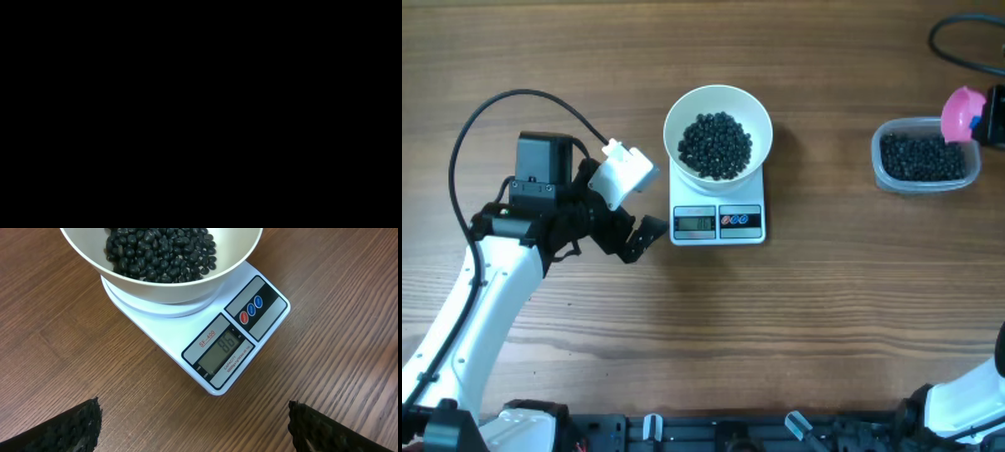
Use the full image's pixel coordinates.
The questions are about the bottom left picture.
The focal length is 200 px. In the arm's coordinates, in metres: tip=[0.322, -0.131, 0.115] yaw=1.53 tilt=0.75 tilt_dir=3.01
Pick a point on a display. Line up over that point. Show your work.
Display: at (223, 349)
Where the gripper would land: (187, 406)
Offset right in the picture ≈ 0.038 m
Offset up in the picture ≈ 0.061 m
Picture right, in the arm's axes = (cos(yaw), sin(yaw)) = (cos(1.53), sin(1.53)) = (0.041, 0.999)
Picture up, in the arm's axes = (-sin(yaw), cos(yaw)) = (-0.999, 0.041)
Move = offset right * picture right + offset up * picture up = 0.038 * (0.041, 0.999) + 0.061 * (-0.999, 0.041) = (-0.059, 0.040) m
Goal = tip + move = (0.322, -0.131) + (-0.059, 0.040) = (0.263, -0.091) m
Distance to move = sqrt((-0.059)^2 + 0.040^2) = 0.071 m
Lined up before moving (within 0.02 m)? 0.071 >= 0.02, so no
